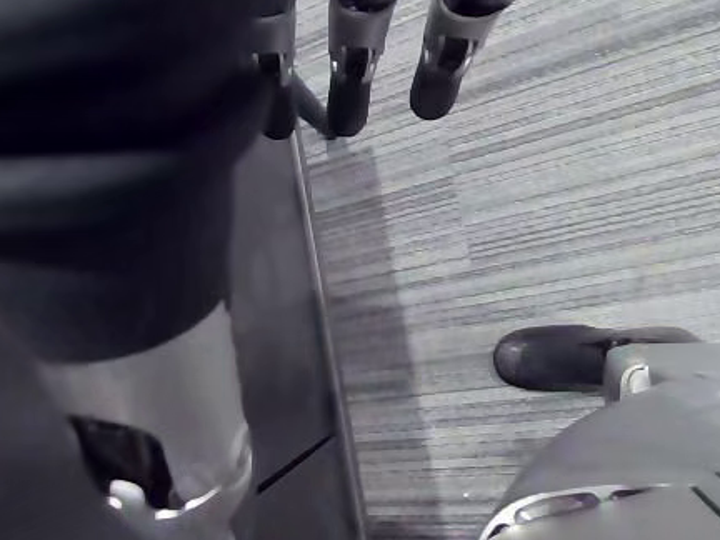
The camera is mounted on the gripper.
Is the spot at pixel column 579, row 364 in excess of 26 centimeters from the lens?
a. Yes
b. No
a
Is the spot at pixel column 350, row 369 more remote from the camera than the spot at pixel column 180, row 327?
a. No
b. Yes
b
How much distance separates the camera from the striped floor at column 604, row 89?
a. 122 centimeters
b. 58 centimeters
c. 28 centimeters
b
Quick check: how far is the striped floor at column 604, row 89 from the spot at pixel column 350, row 369?
a. 65 centimeters
b. 43 centimeters
c. 19 centimeters
d. 28 centimeters
b
Work out how far the spot at pixel column 429, row 197 is from the camera's viewpoint.
a. 62 centimeters
b. 123 centimeters
a
Not the pixel distance, the real one: how far is the spot at pixel column 579, row 364 from the spot at pixel column 429, row 197?
a. 61 centimeters
b. 24 centimeters
c. 38 centimeters
b
